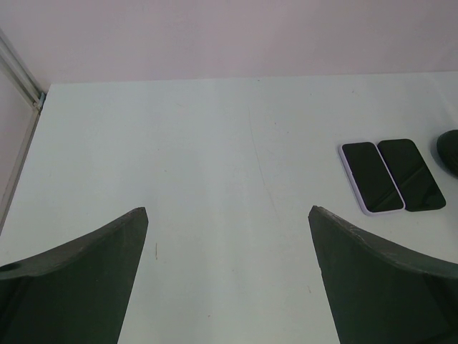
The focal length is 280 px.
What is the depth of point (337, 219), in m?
0.12
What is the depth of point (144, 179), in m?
0.50
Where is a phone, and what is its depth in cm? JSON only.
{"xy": [413, 179], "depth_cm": 51.2}
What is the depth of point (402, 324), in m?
0.07
